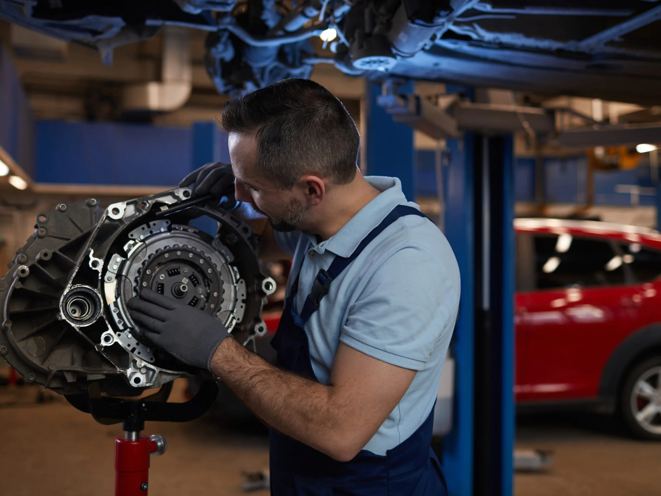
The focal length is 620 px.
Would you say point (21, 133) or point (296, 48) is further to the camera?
point (21, 133)

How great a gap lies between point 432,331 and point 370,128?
2274mm

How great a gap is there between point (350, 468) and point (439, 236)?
56 cm

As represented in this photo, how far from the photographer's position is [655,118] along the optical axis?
26.6ft

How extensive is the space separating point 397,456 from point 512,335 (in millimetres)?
1599

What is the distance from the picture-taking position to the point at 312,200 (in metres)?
1.38

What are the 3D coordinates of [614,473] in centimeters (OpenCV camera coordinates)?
(170, 135, 369)

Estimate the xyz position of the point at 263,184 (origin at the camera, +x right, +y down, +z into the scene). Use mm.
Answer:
(-147, -139, 1356)

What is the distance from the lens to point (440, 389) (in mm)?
2728

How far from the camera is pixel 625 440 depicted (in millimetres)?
4309

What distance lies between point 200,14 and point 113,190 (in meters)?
7.50

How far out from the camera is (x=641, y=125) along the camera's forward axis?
2.79m

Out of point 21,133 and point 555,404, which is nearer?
point 555,404

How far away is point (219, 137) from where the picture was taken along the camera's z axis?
5.98 meters

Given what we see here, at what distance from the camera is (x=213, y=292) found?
4.72ft

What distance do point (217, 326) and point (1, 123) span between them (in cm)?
558

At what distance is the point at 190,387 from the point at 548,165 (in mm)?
9225

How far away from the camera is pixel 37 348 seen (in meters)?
1.35

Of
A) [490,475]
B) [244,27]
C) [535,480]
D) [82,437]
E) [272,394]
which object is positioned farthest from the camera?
[82,437]

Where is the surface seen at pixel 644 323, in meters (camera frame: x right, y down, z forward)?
(2.10, 0.51, 4.11)

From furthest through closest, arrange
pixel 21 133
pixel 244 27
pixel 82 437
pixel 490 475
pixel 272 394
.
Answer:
pixel 21 133 > pixel 82 437 > pixel 490 475 > pixel 244 27 > pixel 272 394

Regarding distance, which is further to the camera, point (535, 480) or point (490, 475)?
point (535, 480)

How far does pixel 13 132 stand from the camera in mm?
6627
